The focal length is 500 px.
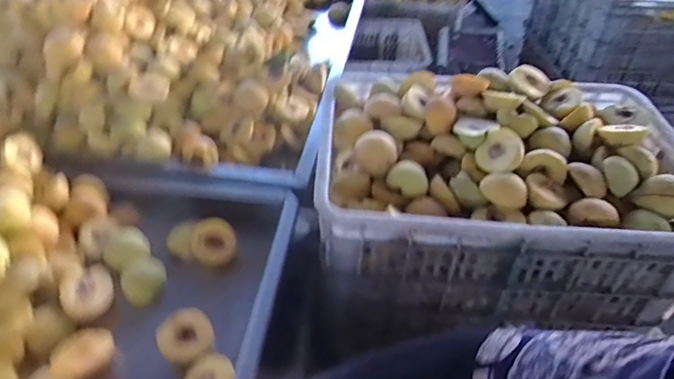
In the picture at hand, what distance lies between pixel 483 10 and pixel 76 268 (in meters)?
2.10

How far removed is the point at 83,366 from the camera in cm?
58.3

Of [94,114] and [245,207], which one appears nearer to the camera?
[245,207]

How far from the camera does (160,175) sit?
0.81 meters

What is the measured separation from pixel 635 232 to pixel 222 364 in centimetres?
50.7

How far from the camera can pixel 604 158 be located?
69.6cm

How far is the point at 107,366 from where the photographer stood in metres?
0.61

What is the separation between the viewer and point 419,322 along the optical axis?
74.3 centimetres

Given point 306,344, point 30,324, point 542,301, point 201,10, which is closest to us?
point 30,324

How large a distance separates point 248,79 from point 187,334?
50.0 centimetres

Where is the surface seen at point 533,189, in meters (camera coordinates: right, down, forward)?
(0.257, -0.001, 0.657)

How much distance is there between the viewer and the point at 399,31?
70.14 inches

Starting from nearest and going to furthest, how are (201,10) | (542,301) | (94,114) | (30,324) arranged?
(30,324) < (542,301) < (94,114) < (201,10)

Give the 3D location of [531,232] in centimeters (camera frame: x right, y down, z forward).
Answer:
(23.6, 5.2, 61.4)

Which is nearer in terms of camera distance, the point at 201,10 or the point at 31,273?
the point at 31,273

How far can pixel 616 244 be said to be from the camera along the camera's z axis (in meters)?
0.61

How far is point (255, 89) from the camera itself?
0.93 metres

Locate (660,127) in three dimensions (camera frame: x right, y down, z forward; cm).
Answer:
(46.1, -8.9, 71.8)

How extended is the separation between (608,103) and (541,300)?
1.192ft

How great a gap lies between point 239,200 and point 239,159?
0.14 metres

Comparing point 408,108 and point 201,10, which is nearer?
point 408,108

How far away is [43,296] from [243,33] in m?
0.67

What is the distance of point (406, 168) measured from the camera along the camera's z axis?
2.319 ft
